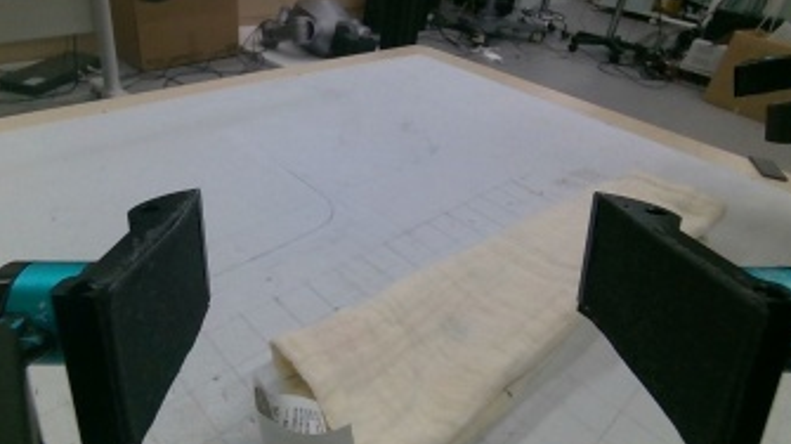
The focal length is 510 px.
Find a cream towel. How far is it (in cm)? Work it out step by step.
Pixel: (416, 364)
Opposite edges: (426, 267), (497, 417)
Size in the image = √((497 − 426)² + (417 − 267)²) = 166 px
Physical size ≈ 7.5 cm
Distance = focal length × physical size / size in the image = 510 × 7.5 / 166 = 23.0 cm
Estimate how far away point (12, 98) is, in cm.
194.8
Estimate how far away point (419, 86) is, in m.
0.548
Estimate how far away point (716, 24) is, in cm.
298.8
